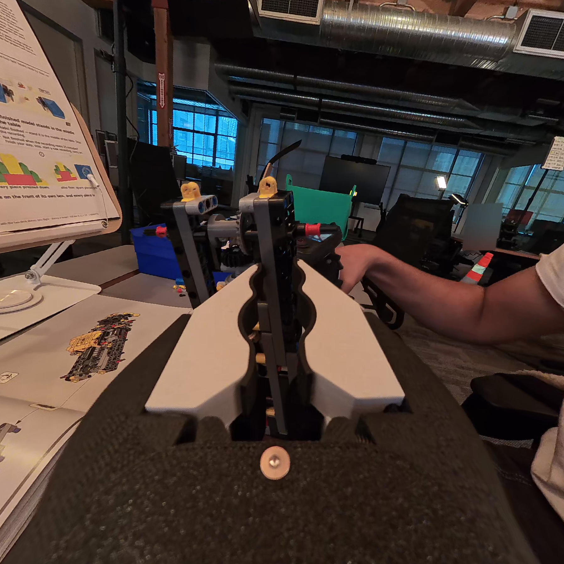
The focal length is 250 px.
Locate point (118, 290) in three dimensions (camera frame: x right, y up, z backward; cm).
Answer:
(-32.7, -1.8, -50.6)

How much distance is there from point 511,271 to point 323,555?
4.224 metres

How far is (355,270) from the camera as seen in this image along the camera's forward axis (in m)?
0.382

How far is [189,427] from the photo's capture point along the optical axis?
60 millimetres

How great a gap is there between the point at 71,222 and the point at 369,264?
472 millimetres

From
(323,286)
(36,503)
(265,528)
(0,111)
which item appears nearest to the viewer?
(265,528)

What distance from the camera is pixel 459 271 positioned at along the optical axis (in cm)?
367.5

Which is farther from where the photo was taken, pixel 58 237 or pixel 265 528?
pixel 58 237

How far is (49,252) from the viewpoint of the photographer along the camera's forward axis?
1.463 feet

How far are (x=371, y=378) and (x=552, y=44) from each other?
437.4 cm

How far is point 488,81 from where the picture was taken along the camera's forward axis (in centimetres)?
407.0

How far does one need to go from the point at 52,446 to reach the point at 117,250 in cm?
64.3

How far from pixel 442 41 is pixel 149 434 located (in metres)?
4.162

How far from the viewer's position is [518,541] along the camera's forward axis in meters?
0.043

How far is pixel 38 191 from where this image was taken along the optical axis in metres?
0.361

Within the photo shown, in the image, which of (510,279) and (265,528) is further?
(510,279)

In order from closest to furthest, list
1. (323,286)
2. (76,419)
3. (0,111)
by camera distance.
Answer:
(323,286) → (76,419) → (0,111)

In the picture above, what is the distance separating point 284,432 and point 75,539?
0.592 ft

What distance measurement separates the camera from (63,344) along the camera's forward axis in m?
0.340

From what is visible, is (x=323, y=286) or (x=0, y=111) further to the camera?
(x=0, y=111)

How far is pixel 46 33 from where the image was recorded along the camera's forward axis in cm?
337.6

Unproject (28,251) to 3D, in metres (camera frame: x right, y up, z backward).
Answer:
(-2.198, 0.260, -2.190)

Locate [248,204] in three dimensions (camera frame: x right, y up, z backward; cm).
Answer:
(-1.7, 3.9, -12.8)
